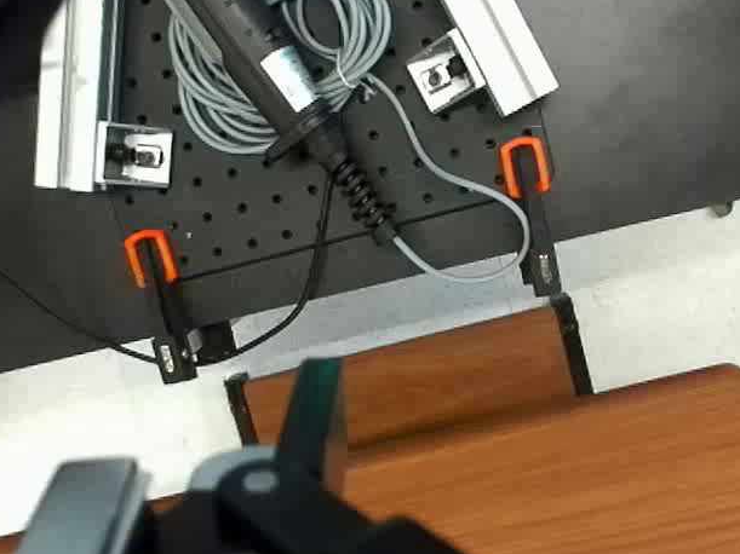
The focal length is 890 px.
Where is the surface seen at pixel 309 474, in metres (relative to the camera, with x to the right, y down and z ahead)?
(-0.008, 0.027, 0.122)

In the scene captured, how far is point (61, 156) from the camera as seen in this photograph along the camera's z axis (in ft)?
1.936

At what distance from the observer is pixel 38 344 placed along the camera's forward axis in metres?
0.663

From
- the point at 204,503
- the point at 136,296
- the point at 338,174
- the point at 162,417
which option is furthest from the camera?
the point at 162,417

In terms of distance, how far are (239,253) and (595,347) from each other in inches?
29.88

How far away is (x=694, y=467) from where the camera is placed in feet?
1.853

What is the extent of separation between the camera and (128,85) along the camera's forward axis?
2.019 ft

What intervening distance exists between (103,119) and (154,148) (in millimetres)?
36

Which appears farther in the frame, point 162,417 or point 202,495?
point 162,417

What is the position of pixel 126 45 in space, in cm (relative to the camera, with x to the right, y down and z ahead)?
(-16.2, -15.5, 61.2)

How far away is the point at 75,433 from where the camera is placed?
1.436 metres

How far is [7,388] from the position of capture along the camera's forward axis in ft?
4.740

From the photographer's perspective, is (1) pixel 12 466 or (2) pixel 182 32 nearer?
(2) pixel 182 32

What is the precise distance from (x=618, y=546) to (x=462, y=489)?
111mm

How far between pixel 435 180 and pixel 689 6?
0.200 meters

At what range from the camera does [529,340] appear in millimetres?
1189

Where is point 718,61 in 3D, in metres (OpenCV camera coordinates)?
(0.228, -0.142, 0.568)

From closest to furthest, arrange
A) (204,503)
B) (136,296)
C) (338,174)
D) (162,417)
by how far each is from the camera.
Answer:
(204,503), (338,174), (136,296), (162,417)

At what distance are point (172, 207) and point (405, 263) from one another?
165 mm

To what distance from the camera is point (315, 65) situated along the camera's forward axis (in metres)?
0.596

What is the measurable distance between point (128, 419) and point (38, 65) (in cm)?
89.0

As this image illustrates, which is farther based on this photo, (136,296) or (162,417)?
(162,417)

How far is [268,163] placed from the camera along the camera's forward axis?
62.1 cm
